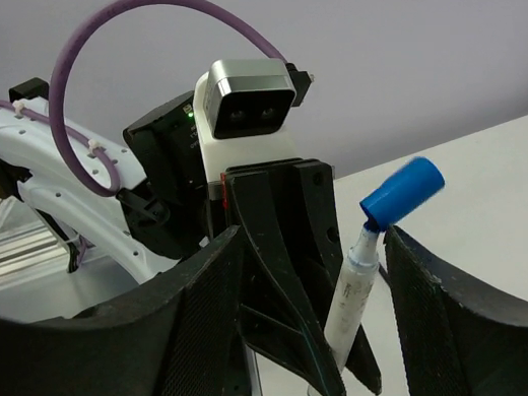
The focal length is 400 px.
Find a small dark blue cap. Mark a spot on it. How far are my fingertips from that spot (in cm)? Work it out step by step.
Where the fingertips would meet: at (312, 237), depth ≈ 14.9 cm
Small dark blue cap: at (417, 180), depth ≈ 13.3 cm
Ahead = object depth - fingertip depth = 13.3 - 14.9 = -1.6 cm
Right of the fingertips ≈ 3.5 cm
Down from the fingertips ≈ -2.1 cm
Distance = √(ahead² + right² + down²) = √((-1.6)² + 3.5² + (-2.1)²) = 4.4 cm
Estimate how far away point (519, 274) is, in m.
0.534
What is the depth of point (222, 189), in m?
0.218
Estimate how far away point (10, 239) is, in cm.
83.1
